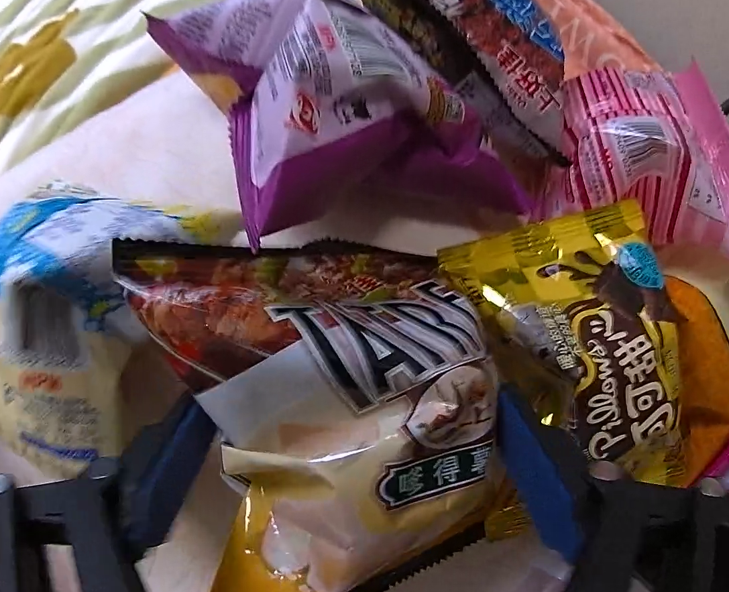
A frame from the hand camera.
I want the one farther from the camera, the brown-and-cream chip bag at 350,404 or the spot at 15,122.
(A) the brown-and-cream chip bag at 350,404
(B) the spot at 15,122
(B) the spot at 15,122

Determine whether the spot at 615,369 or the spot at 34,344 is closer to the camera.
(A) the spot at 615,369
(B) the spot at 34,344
(B) the spot at 34,344

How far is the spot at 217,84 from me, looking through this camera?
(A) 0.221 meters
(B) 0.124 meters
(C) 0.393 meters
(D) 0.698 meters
(B) 0.124 meters

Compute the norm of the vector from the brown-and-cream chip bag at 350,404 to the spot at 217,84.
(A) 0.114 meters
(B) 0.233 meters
(A) 0.114 meters

